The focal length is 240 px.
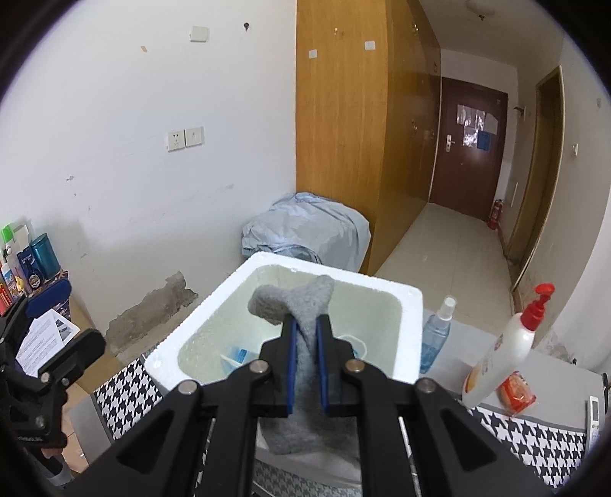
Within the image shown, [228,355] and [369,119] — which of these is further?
[369,119]

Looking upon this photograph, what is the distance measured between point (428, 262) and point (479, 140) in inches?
88.29

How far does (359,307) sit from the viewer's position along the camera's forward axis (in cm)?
21.1

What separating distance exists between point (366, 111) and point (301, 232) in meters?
0.743

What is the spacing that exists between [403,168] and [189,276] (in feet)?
5.191

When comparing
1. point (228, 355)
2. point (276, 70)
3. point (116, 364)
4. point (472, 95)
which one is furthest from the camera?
point (472, 95)

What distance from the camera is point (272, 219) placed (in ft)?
4.247

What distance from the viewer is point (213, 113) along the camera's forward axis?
2.852ft

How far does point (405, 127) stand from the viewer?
1.303 metres

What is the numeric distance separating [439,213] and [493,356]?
129.22 inches

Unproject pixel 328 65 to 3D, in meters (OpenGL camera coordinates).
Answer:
(0.130, 1.114, -0.989)

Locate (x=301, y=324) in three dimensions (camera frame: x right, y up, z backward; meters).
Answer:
(-0.002, -0.031, -0.112)

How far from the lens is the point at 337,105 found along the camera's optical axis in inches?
43.50

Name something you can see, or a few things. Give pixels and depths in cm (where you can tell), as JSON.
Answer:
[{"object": "grey sock", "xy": [295, 306], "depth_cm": 12.2}, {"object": "clear blue spray bottle", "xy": [435, 336]}]

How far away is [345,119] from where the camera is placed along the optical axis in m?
1.124

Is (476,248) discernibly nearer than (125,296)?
No

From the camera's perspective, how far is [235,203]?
1194 mm

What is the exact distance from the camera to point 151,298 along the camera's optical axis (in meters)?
0.944
